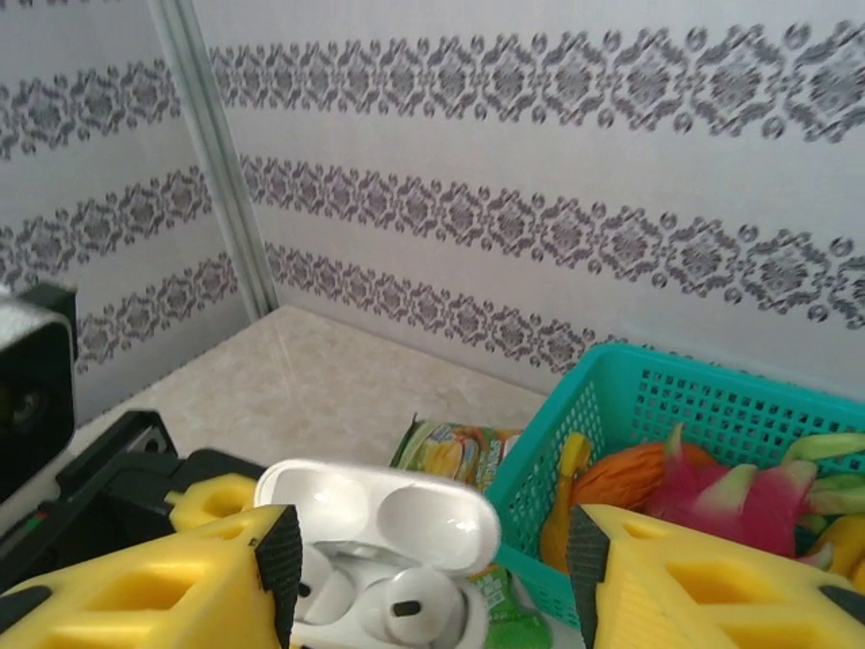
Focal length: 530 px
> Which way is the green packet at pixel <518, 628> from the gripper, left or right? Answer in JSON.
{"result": "right"}
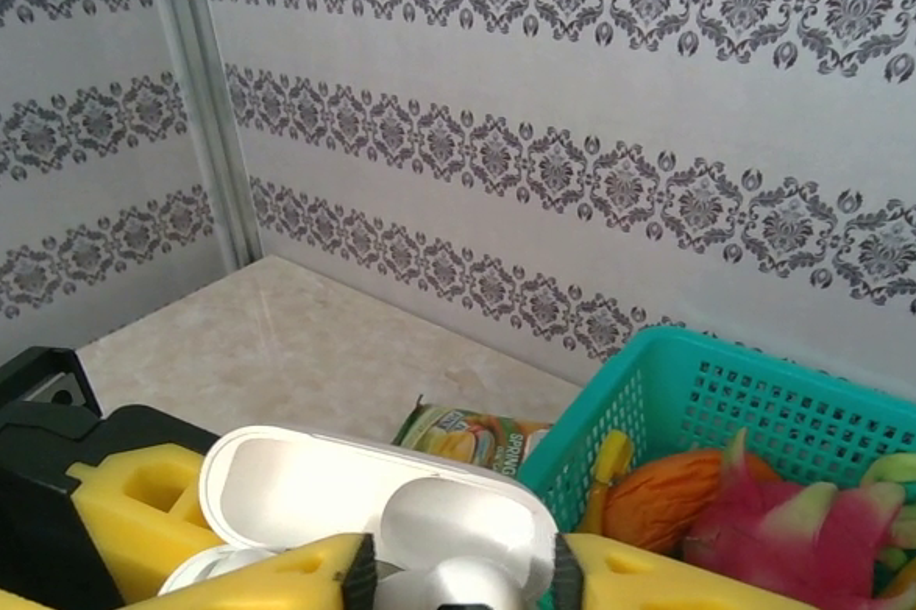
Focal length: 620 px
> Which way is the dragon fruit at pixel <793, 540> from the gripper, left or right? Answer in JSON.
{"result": "right"}
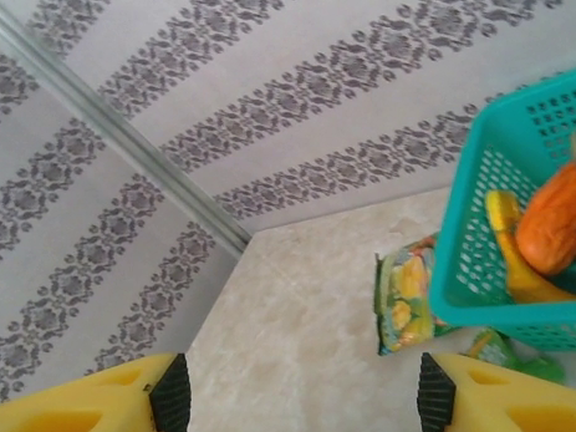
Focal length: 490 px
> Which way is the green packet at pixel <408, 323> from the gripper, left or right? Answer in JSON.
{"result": "right"}
